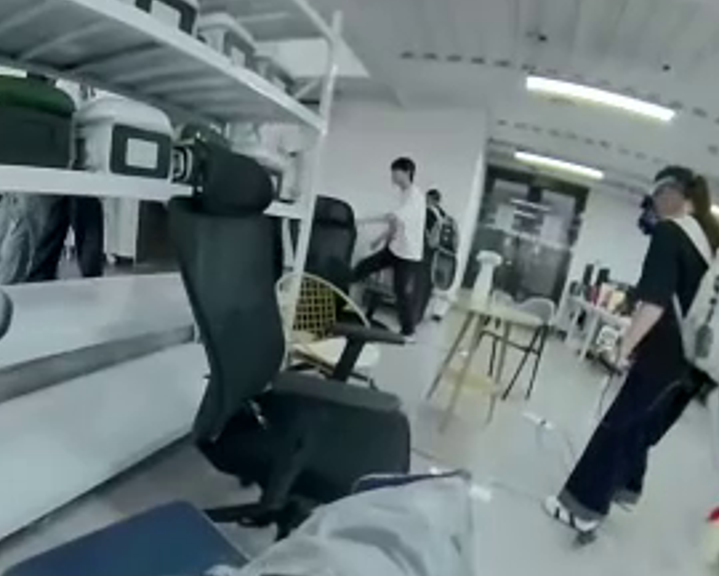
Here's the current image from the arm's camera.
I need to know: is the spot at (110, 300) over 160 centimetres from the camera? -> No
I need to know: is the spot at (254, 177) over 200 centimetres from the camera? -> No
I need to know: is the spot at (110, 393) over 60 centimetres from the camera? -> Yes
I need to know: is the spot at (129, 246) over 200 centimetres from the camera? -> Yes
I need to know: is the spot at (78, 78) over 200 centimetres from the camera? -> No
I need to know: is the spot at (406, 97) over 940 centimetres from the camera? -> No
